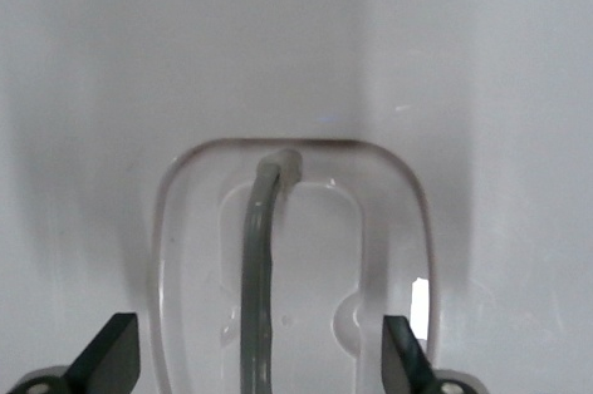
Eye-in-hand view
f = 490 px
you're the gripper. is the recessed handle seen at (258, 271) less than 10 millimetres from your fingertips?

no

